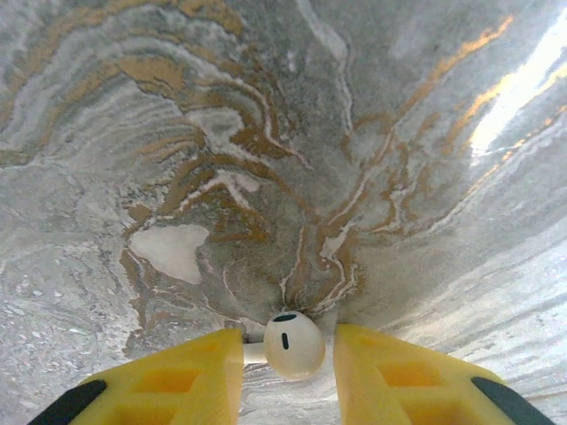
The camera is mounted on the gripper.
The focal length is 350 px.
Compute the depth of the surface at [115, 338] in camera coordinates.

Approximately 4.6 in.

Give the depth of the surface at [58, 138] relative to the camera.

Approximately 2.5 in.

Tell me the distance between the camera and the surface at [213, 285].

Approximately 3.4 in.

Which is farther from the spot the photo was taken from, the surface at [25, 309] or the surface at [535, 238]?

The surface at [25, 309].

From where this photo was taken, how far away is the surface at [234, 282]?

Approximately 3.3 in.

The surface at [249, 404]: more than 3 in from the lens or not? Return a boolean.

True

